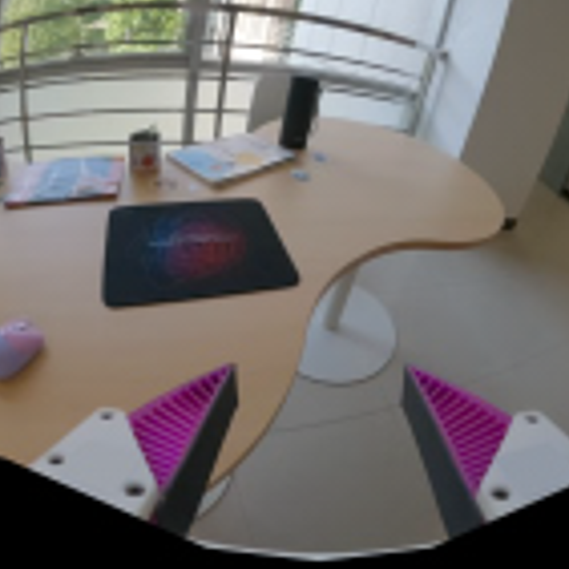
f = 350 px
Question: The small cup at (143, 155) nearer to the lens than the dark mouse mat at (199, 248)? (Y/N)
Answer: N.

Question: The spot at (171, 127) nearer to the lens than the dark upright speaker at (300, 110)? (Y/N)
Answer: N.

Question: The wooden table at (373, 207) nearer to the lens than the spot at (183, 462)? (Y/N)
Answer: N.

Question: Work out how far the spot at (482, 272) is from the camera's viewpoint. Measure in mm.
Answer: Maybe 1959 mm.

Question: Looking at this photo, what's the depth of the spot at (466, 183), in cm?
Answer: The spot at (466, 183) sits about 99.5 cm away.

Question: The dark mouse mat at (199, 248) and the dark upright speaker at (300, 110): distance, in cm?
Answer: About 52.6 cm apart.

